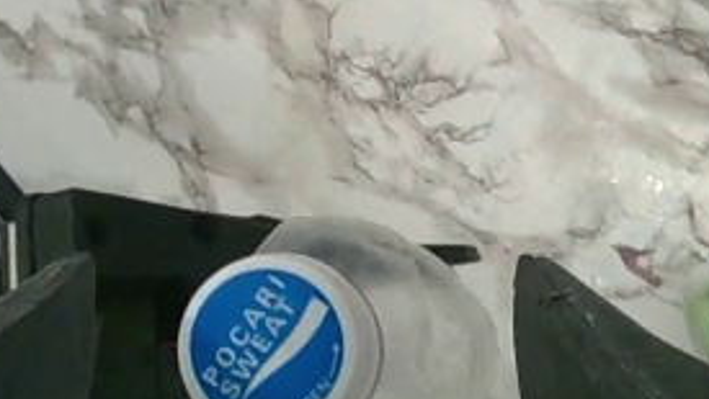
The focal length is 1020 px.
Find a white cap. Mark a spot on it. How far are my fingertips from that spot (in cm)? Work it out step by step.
Where the fingertips would meet: at (300, 281), depth ≈ 14.9 cm
White cap: at (277, 335), depth ≈ 15.7 cm
Ahead = object depth − fingertip depth = 15.7 − 14.9 = 0.8 cm
Right of the fingertips ≈ -0.4 cm
Down from the fingertips ≈ 1.0 cm
Straight-line distance = √(ahead² + right² + down²) = √(0.8² + (-0.4)² + 1.0²) = 1.3 cm
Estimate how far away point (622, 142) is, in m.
0.493
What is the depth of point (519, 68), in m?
0.525
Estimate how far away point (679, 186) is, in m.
0.477
